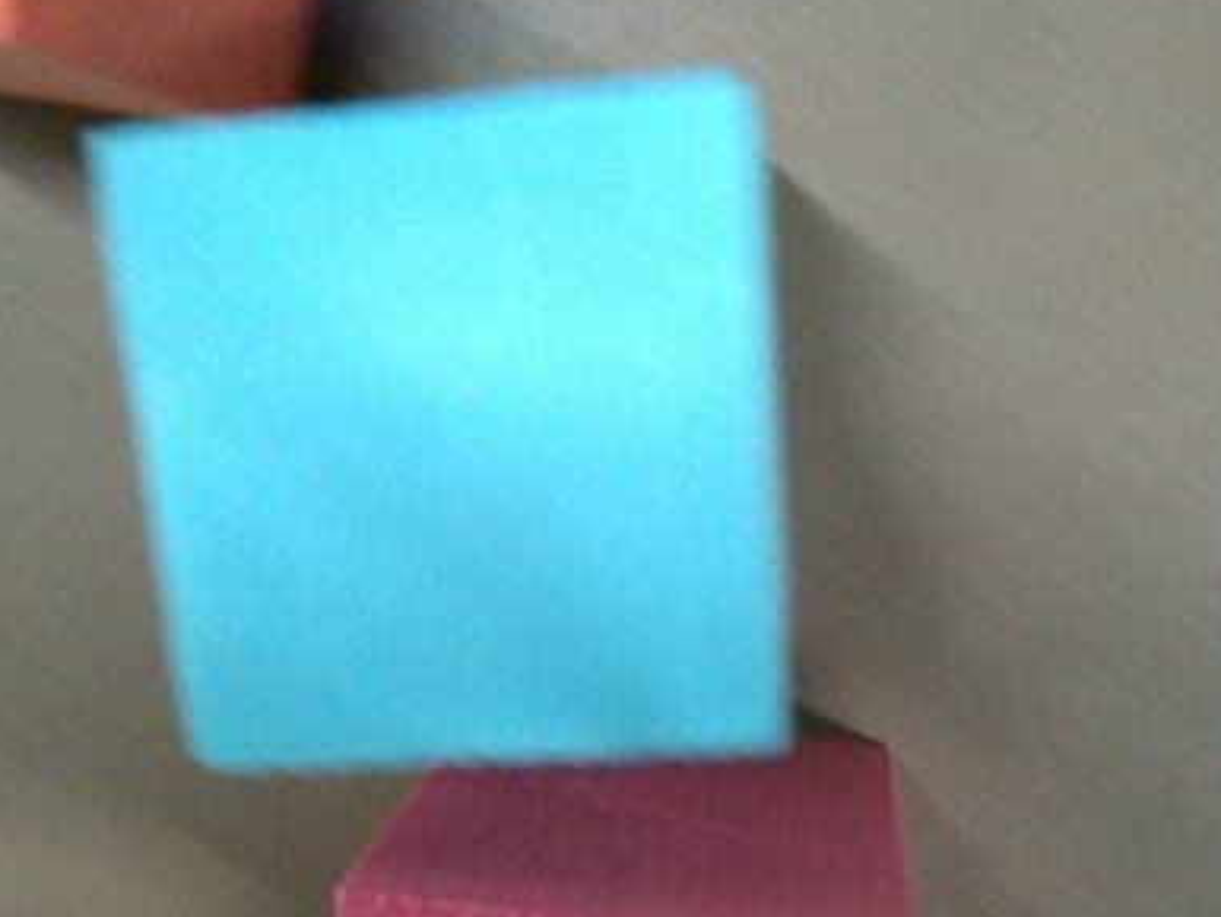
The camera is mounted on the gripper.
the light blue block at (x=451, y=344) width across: 6.0 cm
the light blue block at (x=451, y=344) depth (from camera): 11.0 cm
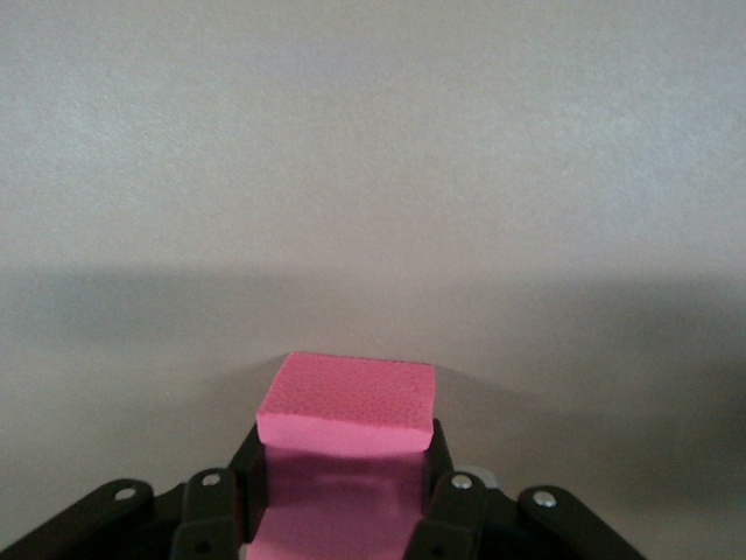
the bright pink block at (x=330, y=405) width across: 5.5 cm
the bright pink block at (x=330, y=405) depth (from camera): 14.7 cm
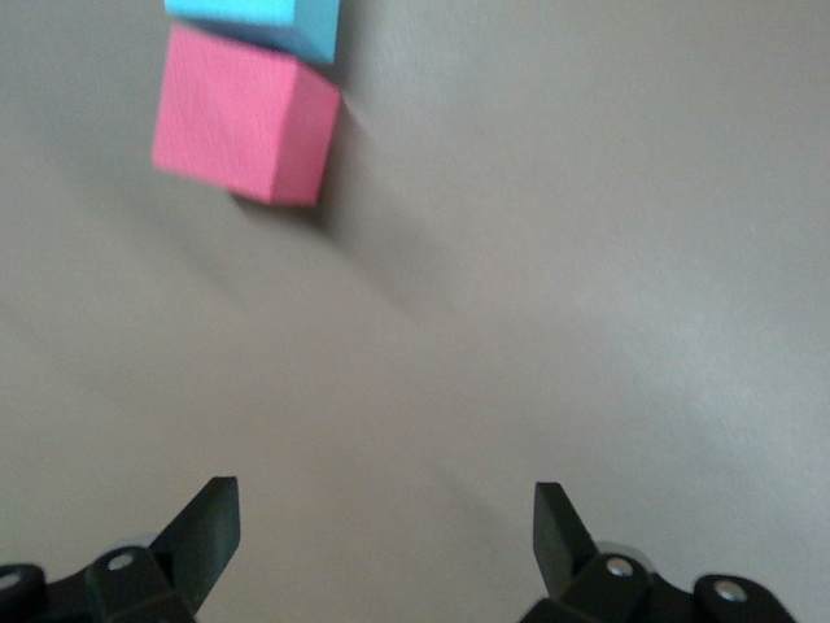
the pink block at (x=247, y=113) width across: 8.1 cm
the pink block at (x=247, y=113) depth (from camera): 21.8 cm
